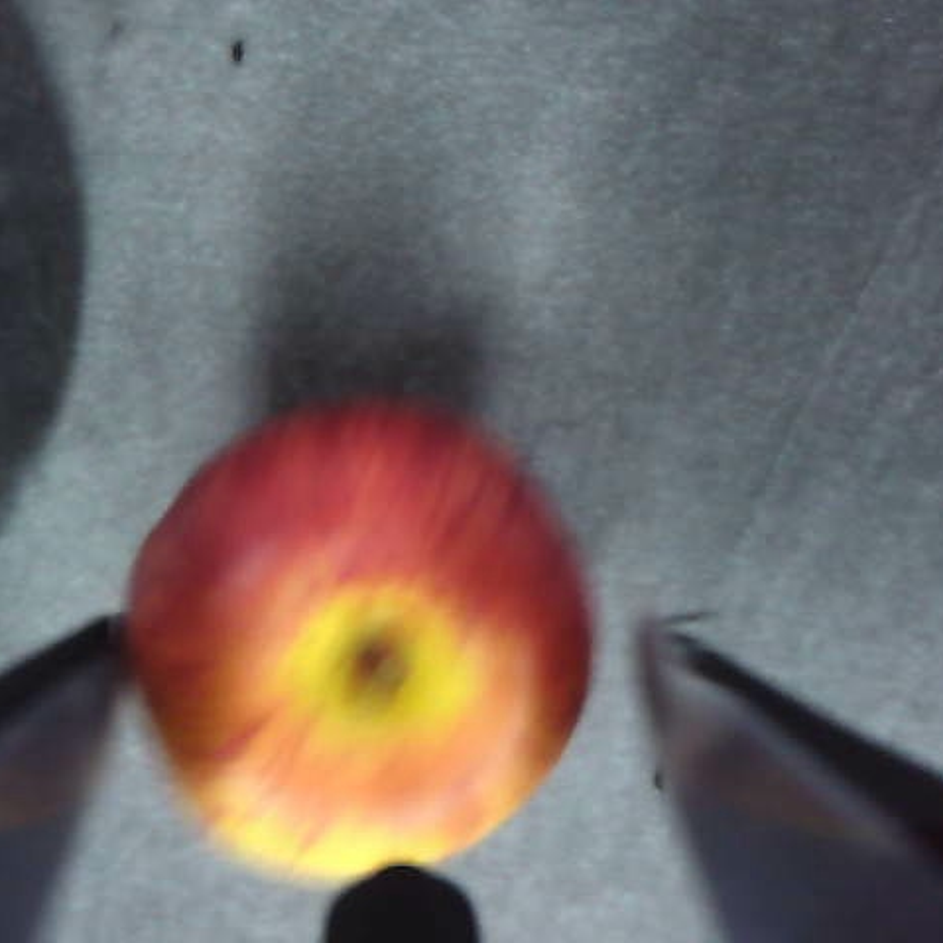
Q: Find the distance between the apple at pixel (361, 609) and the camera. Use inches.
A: Roughly 4.4 inches.
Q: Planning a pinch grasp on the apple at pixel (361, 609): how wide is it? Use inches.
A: Roughly 2.4 inches.
